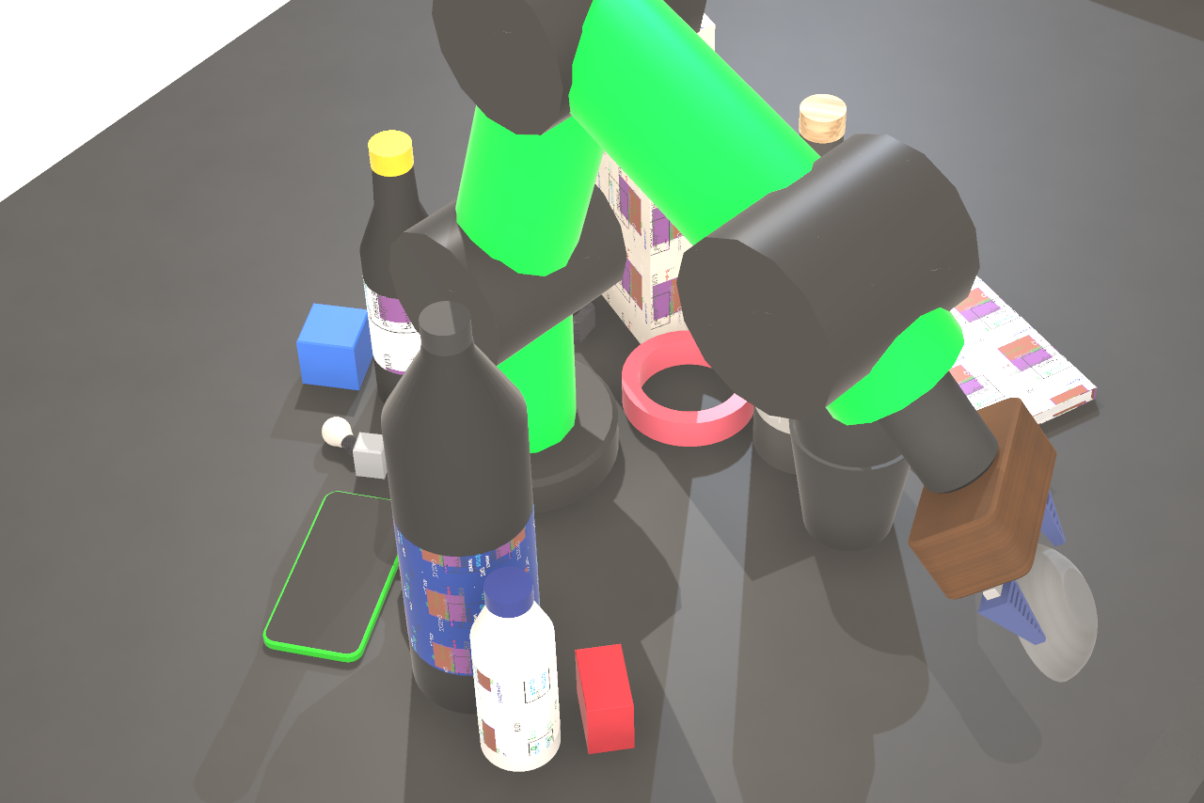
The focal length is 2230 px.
- What distance separates the bottle at (455, 495) from the camera?
- 4.3 ft
- Depth estimate for the spot at pixel (630, 188), please.
- 5.3 ft
- Depth to the cube at (335, 347), please.
- 5.5 ft
